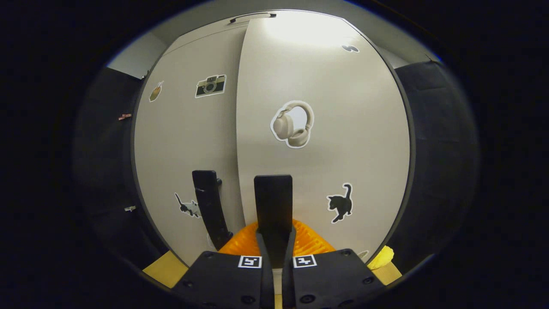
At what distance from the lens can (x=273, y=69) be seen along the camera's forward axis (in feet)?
0.40

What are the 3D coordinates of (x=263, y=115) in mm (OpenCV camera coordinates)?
(-12, -49, 133)

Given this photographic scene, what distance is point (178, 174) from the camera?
0.17 m

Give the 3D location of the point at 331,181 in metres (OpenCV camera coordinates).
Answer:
(0.064, 0.031, 0.144)

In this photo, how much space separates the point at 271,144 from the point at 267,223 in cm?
8.5

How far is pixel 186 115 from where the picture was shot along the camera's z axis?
0.17 meters

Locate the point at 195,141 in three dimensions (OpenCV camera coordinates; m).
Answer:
(-0.109, -0.025, 0.165)

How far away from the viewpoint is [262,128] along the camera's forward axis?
0.438 ft

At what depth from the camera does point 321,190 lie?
0.14 metres

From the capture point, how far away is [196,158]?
0.17 meters

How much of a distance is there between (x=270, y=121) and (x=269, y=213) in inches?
3.88

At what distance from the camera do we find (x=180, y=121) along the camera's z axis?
0.17 metres

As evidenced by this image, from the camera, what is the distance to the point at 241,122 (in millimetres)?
133

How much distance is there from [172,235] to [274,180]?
30.1 cm

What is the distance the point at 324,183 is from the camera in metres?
0.14

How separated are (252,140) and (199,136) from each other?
87 millimetres
